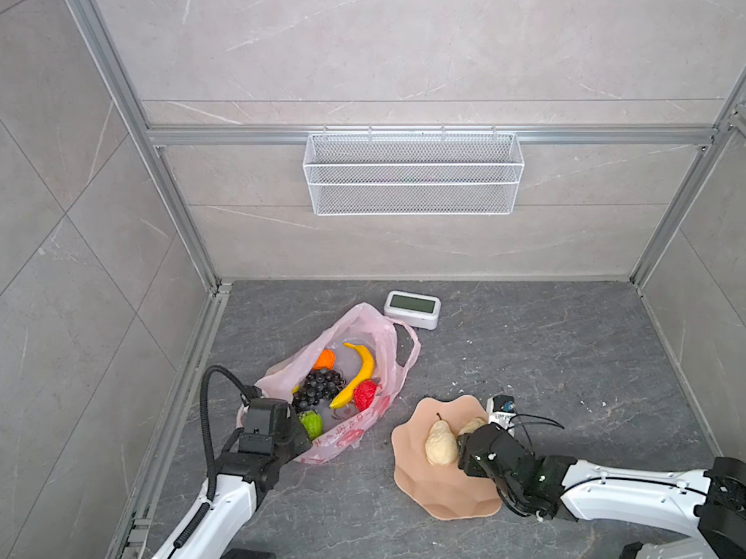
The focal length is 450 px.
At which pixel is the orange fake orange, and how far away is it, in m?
(326, 360), 1.006 m
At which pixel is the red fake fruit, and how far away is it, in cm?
(363, 392), 93.3 cm
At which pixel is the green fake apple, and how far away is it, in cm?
(313, 422), 89.4 cm
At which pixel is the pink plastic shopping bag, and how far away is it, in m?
(392, 348), 0.948 m
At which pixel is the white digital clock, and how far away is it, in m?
(420, 311), 1.106 m
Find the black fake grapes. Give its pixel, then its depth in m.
(318, 386), 0.960 m
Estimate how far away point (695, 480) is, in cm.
48.6
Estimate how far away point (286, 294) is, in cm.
120.0
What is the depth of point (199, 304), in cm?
123.3
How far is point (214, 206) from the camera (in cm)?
109.3
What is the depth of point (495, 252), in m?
1.201
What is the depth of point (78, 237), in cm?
77.2
